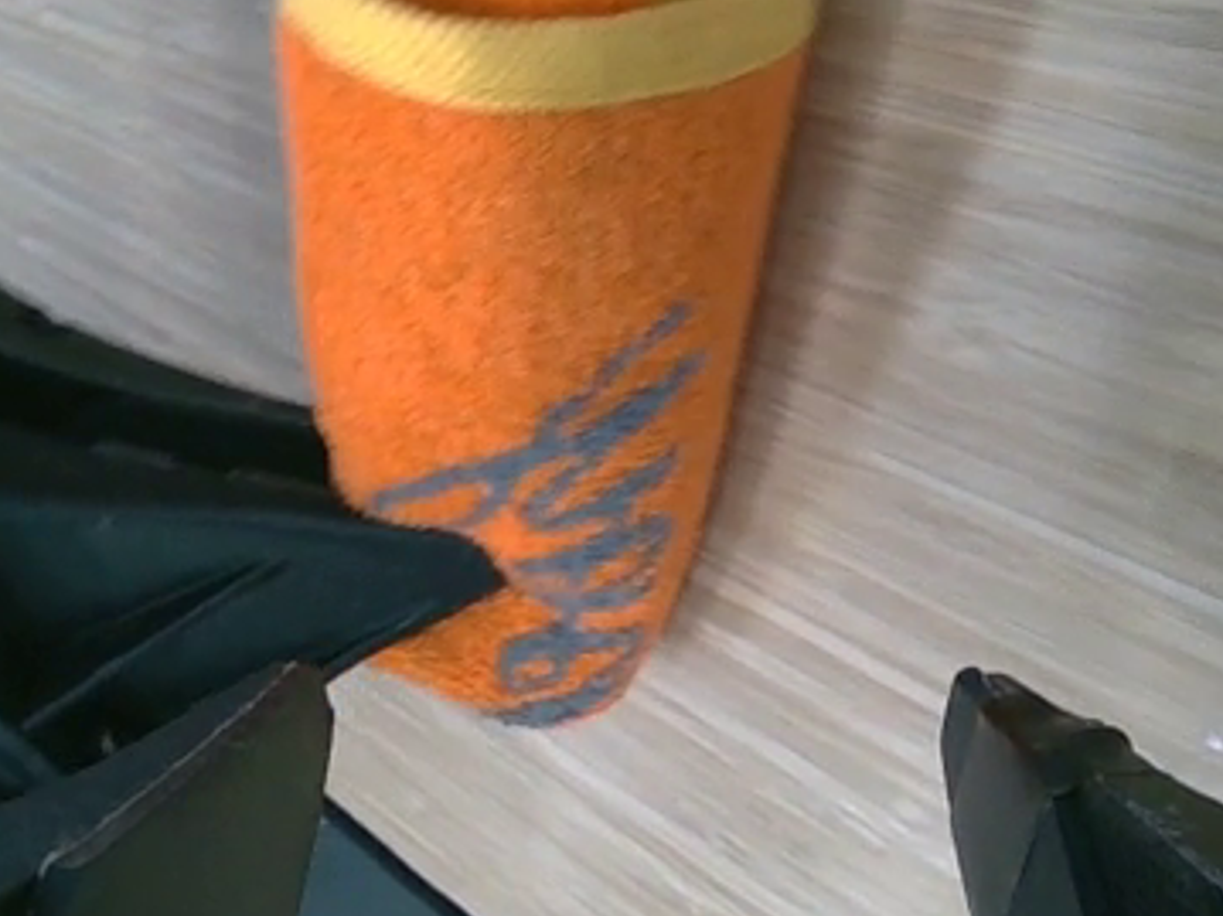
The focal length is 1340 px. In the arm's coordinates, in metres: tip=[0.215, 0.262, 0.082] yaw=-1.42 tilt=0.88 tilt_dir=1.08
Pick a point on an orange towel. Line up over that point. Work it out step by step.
Orange towel: pixel (539, 86)
Where the gripper would land: (968, 533)
Offset right in the image ≈ -0.034 m
Offset up in the image ≈ 0.063 m
Image right, in the arm's axes = (cos(yaw), sin(yaw)) = (cos(-1.42), sin(-1.42)) = (0.150, -0.989)
Image up, in the arm's axes = (-sin(yaw), cos(yaw)) = (0.989, 0.150)
Move = offset right × image right + offset up × image up = -0.034 × (0.150, -0.989) + 0.063 × (0.989, 0.150) = (0.057, 0.043) m
Goal = tip + move = (0.215, 0.262) + (0.057, 0.043) = (0.272, 0.305) m
Length of the move = √(0.057² + 0.043²) = 0.071 m
Lined up before moving (within 0.02 m)? 0.071 ≥ 0.02, so no
